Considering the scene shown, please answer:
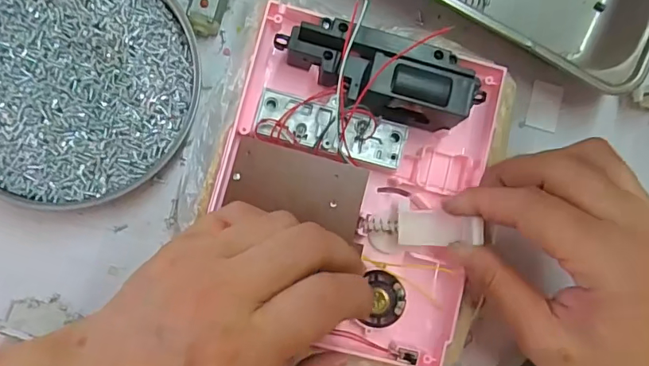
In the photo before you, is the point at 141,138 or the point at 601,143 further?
the point at 141,138

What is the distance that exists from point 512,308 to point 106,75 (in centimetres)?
23.9

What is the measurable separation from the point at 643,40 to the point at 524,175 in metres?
0.133

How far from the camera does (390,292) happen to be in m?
0.243

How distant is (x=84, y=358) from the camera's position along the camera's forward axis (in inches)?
7.86

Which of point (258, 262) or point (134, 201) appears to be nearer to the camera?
point (258, 262)

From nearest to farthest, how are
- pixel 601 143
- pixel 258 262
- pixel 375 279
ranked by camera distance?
pixel 258 262 < pixel 601 143 < pixel 375 279

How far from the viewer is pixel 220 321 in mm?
178

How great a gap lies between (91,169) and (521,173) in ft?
0.707

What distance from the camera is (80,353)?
0.661 feet

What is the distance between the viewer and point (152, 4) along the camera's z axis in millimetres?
261

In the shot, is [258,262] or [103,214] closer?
[258,262]

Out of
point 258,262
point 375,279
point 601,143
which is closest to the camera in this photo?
point 258,262

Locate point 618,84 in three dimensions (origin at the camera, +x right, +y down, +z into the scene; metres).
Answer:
(0.163, -0.054, 0.267)

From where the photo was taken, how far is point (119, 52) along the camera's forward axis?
0.264 meters

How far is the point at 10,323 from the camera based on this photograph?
259 millimetres

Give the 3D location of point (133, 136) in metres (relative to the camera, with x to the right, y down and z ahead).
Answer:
(-0.103, -0.025, 0.261)

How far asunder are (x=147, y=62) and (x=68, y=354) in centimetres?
15.0

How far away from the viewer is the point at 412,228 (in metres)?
0.242

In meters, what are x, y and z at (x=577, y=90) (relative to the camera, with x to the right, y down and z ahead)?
(0.158, -0.058, 0.302)

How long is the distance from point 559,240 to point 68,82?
0.824 feet

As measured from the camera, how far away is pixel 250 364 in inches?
6.91

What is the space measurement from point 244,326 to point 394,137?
0.126 m
